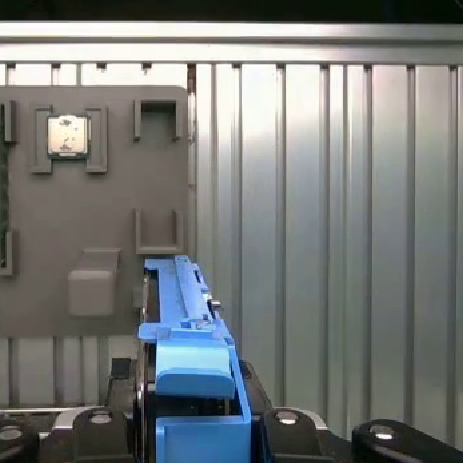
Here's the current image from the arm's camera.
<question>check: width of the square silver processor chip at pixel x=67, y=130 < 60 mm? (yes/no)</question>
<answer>yes</answer>
